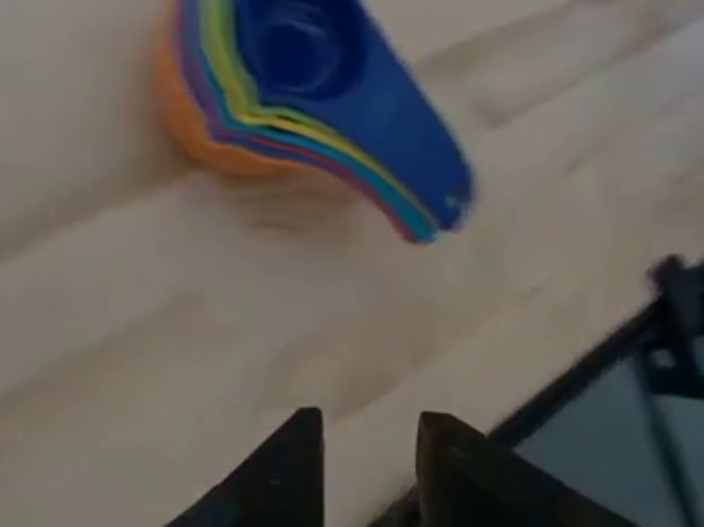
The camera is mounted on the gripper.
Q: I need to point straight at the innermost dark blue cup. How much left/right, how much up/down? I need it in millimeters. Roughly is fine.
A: 18 left, 83 up
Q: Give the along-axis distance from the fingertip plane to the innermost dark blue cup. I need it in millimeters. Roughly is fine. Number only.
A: 156
